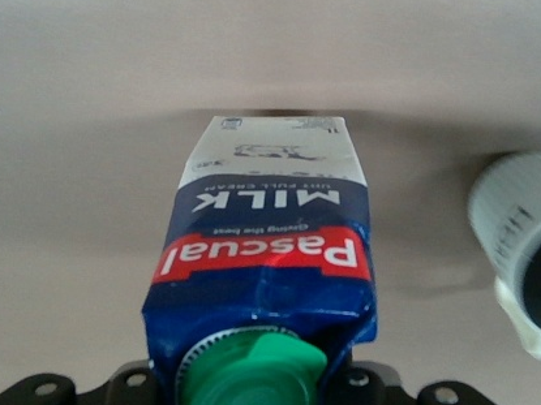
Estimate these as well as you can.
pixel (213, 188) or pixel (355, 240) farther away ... Pixel (213, 188).
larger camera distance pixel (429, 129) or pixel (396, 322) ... Pixel (396, 322).
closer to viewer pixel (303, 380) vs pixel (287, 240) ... Pixel (303, 380).
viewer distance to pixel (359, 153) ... 329 millimeters.
